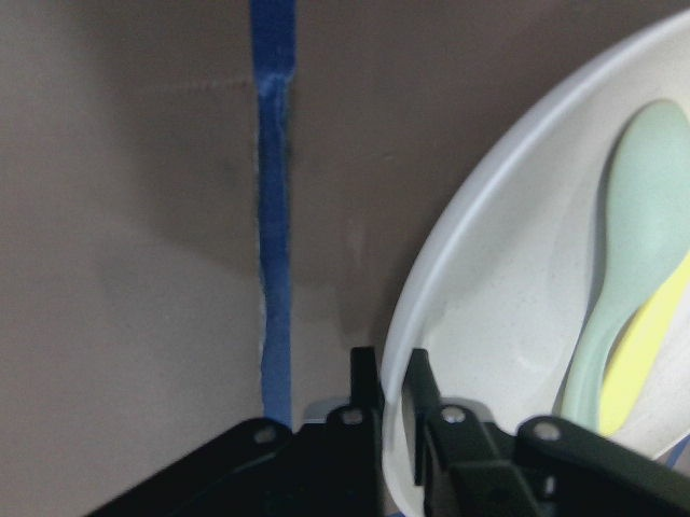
distance camera pixel 567,484
Measure in centimetres. Roughly is fine. Answer: 10
does pixel 671,158 exceed 6.4 centimeters in distance from the camera
Reply YES or NO. Answer: YES
From where this photo was taken, how far away is pixel 656,319 (centimetres)? Roughly is fine. Answer: 20
